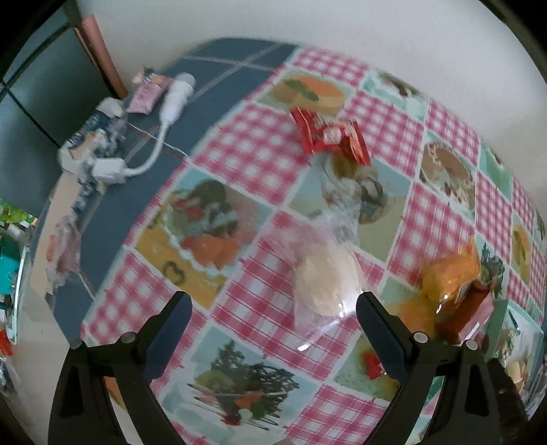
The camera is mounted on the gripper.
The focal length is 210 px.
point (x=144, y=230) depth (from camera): 8.1 in
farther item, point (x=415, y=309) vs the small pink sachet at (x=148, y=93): the small pink sachet at (x=148, y=93)
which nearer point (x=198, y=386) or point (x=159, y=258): point (x=198, y=386)
